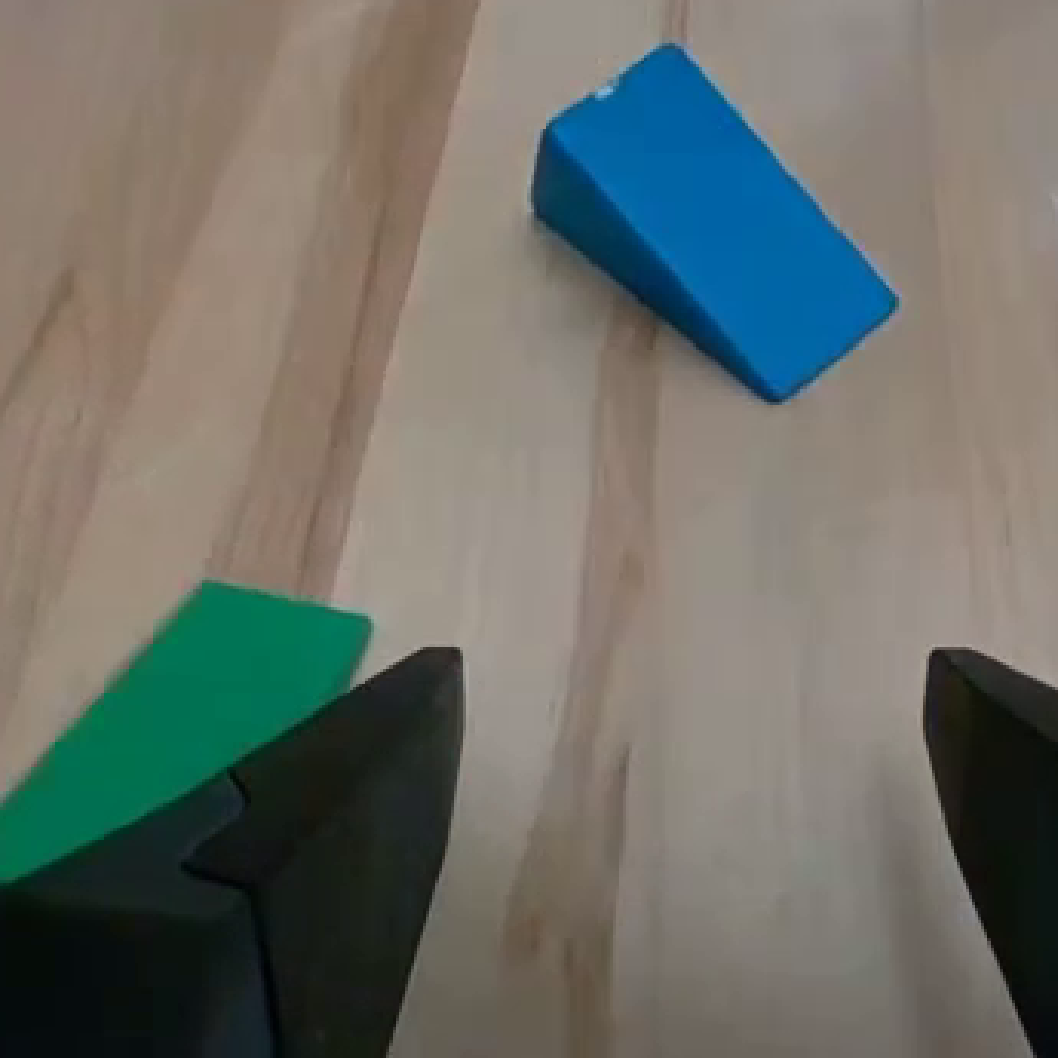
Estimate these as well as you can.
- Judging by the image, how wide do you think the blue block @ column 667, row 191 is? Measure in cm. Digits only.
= 3.1
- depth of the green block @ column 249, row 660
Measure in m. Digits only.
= 0.142
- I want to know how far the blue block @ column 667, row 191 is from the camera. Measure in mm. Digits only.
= 157
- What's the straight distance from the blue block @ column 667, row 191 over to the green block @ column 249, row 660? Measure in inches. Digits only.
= 3.7
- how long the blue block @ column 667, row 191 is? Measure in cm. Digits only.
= 5.6
